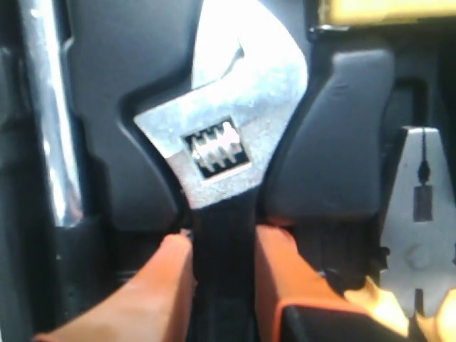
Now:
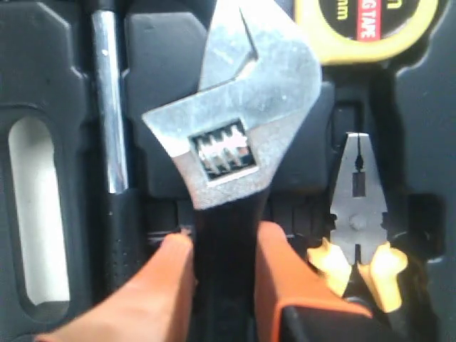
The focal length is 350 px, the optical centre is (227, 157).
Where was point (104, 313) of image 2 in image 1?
on the gripper
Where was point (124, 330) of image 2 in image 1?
on the gripper
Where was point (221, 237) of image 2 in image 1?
moved
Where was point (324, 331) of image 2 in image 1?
on the gripper
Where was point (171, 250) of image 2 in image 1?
on the gripper
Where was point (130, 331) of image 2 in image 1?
on the gripper
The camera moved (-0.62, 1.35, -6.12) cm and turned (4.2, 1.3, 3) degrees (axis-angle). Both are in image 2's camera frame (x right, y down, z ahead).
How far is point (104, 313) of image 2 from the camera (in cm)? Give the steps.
Match in image 1: it moves with the camera, so can't triangulate
Depth ≈ 6.7 cm
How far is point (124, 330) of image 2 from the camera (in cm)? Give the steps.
Match in image 1: it moves with the camera, so can't triangulate
Depth ≈ 6.1 cm
